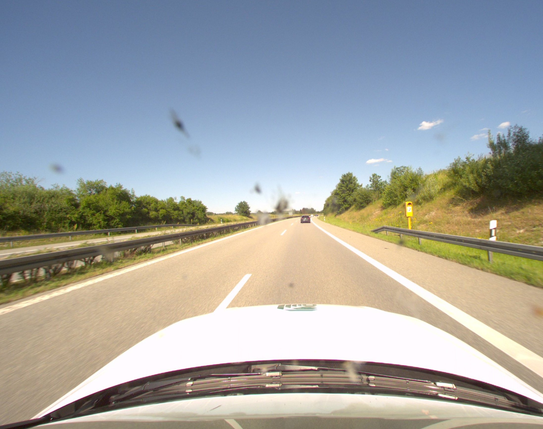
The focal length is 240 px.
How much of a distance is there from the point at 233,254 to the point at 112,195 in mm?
29630

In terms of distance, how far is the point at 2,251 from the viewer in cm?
1616

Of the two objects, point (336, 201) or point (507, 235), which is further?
point (336, 201)

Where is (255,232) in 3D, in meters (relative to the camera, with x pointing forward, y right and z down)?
(21.35, -1.32, 1.57)

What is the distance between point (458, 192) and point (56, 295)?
22985mm

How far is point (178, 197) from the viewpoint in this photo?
5315cm

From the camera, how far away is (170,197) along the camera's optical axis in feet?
165

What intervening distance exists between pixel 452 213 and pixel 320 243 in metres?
10.9

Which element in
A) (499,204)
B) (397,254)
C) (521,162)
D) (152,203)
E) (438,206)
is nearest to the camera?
(397,254)

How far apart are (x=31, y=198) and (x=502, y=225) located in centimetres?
3730

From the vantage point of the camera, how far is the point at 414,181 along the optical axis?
1038 inches

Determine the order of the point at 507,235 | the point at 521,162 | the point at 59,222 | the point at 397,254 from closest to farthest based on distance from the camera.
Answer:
the point at 397,254 → the point at 507,235 → the point at 521,162 → the point at 59,222

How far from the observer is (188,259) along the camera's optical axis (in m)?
8.89

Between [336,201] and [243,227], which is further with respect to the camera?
[336,201]

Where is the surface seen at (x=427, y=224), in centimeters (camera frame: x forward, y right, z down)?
(1730, 1198, 76)

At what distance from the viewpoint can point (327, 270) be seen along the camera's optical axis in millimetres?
6432

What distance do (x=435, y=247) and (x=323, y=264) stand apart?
5.02 meters

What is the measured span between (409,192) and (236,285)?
24.8 meters

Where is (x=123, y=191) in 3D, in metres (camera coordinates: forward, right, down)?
(34.21, -19.57, -2.98)

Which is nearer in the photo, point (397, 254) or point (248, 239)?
point (397, 254)

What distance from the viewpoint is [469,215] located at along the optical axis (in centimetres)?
1386

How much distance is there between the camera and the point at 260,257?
342 inches

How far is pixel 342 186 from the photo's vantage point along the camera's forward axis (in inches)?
2368
